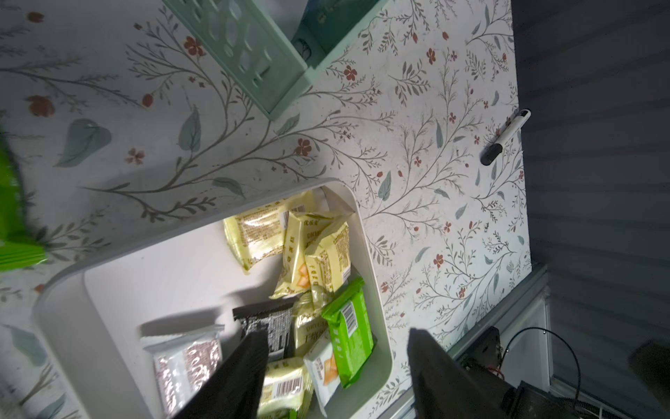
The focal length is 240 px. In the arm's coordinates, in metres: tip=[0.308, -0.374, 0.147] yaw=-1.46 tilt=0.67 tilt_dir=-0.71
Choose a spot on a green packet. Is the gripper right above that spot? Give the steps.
Green packet: pixel (347, 325)
Spot straight below the gripper: (262, 266)
Offset right in the image ≈ 0.062 m
Offset up in the image ≈ -0.047 m
Image right, in the arm's axes = (cos(yaw), sin(yaw)) = (cos(-1.46), sin(-1.46)) = (0.111, -0.994)
Image up, in the arm's axes = (-sin(yaw), cos(yaw)) = (0.994, 0.111)
Move = offset right × image right + offset up × image up = 0.062 × (0.111, -0.994) + (-0.047) × (0.994, 0.111) = (-0.040, -0.067) m
New position = tip + move = (0.308, -0.374) + (-0.040, -0.067) = (0.268, -0.441) m
Distance to move = √((-0.040)² + (-0.067)²) = 0.078 m
Lined up (within 0.02 m)? 0.078 ≥ 0.02, so no
